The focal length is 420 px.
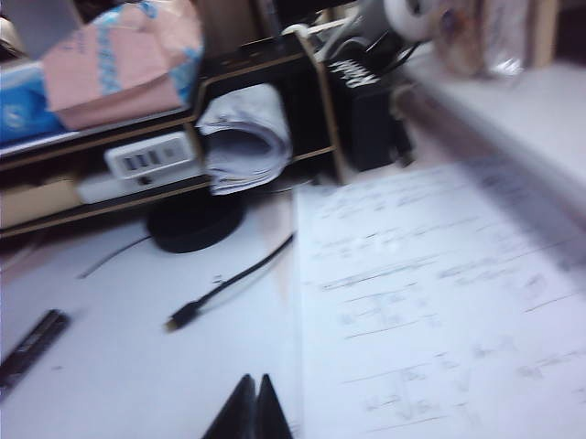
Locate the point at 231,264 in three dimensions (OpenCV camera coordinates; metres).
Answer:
(-0.058, 0.040, 0.358)

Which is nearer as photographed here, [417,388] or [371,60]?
[417,388]

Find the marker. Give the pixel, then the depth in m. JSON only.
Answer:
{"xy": [27, 351], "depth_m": 0.309}

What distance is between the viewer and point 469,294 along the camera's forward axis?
273mm

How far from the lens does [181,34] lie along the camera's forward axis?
41.3 centimetres

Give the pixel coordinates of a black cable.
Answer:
[229,283]

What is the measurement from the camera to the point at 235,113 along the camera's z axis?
0.349 metres

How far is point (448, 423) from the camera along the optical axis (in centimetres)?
20.8

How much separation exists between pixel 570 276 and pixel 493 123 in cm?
14.1

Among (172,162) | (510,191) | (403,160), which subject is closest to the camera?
(510,191)

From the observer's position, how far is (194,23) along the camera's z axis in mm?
458

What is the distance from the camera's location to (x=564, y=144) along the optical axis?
0.293 metres

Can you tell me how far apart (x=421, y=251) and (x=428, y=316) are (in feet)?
0.212

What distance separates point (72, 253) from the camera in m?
0.432

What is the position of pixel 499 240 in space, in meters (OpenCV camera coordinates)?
(0.149, 0.016, 0.309)

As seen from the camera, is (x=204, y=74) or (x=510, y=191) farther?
(x=204, y=74)

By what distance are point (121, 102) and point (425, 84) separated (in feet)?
1.056

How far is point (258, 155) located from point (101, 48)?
159 mm

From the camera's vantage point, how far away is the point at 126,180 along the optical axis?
40.8 centimetres
